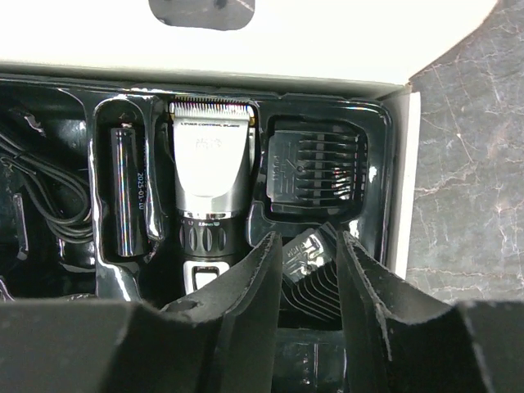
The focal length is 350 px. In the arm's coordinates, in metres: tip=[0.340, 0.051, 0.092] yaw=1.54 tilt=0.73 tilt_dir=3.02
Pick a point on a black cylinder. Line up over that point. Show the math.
Black cylinder: at (127, 142)
Where the gripper would land: (305, 221)
Error right in the image ≈ -0.086 m
Error up in the image ≈ 0.039 m
Image right, in the arm's axes = (cos(yaw), sin(yaw)) = (cos(1.54), sin(1.54)) = (0.031, 1.000)
Image up, in the arm's axes = (-sin(yaw), cos(yaw)) = (-1.000, 0.031)
Move = error right × image right + error up × image up = -0.086 × (0.031, 1.000) + 0.039 × (-1.000, 0.031) = (-0.042, -0.085) m
New position = tip + move = (0.340, 0.051) + (-0.042, -0.085) = (0.298, -0.034) m
Length of the move = √((-0.042)² + (-0.085)²) = 0.095 m
Lined up already (within 0.02 m)? 0.095 ≥ 0.02, so no
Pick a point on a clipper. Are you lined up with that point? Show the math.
Clipper: at (214, 134)
Where the gripper would land: (305, 221)
Error right in the image ≈ -0.046 m
Error up in the image ≈ 0.044 m
Image right, in the arm's axes = (cos(yaw), sin(yaw)) = (cos(1.54), sin(1.54)) = (0.031, 1.000)
Image up, in the arm's axes = (-sin(yaw), cos(yaw)) = (-1.000, 0.031)
Move = error right × image right + error up × image up = -0.046 × (0.031, 1.000) + 0.044 × (-1.000, 0.031) = (-0.045, -0.045) m
New position = tip + move = (0.340, 0.051) + (-0.045, -0.045) = (0.295, 0.006) m
Length of the move = √((-0.045)² + (-0.045)²) = 0.064 m
Lined up (within 0.02 m)? 0.064 ≥ 0.02, so no
